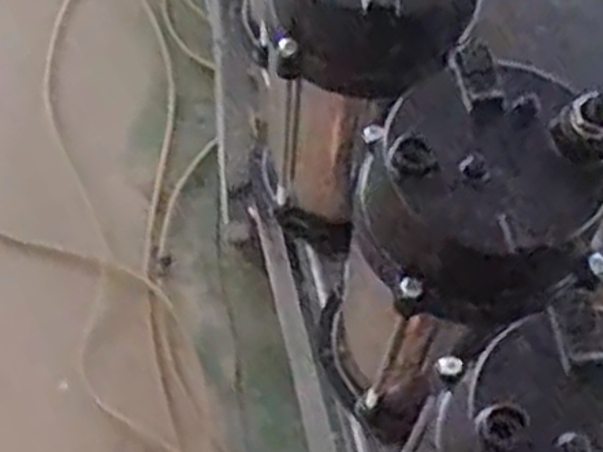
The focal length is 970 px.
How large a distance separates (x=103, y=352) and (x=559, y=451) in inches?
46.79

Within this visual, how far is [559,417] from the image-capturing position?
16.65 inches

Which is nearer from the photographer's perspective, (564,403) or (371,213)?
(564,403)

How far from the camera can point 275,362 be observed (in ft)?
4.915

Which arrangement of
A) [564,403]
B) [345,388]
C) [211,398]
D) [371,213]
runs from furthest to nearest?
[211,398] → [345,388] → [371,213] → [564,403]

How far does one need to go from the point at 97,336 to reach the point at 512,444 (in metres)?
1.188

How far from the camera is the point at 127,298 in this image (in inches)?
61.47

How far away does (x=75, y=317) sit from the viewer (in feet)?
5.043

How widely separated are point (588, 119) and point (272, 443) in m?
1.090

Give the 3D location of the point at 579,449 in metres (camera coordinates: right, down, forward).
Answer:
(0.116, 0.095, 0.418)

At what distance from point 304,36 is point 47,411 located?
109.2cm

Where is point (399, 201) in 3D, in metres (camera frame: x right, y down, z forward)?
(0.049, -0.012, 0.508)

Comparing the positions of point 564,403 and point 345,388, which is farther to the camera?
point 345,388

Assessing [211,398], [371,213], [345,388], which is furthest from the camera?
[211,398]

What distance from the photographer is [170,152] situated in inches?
67.38

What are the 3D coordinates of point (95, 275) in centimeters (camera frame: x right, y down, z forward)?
(-33.9, 8.1, 156.4)

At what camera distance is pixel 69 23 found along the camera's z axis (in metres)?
1.848

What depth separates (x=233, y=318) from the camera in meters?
1.566

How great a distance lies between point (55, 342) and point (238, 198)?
0.372 m

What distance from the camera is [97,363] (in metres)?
1.515

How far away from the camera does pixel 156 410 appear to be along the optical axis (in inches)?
59.16

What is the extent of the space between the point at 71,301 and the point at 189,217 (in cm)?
25.2
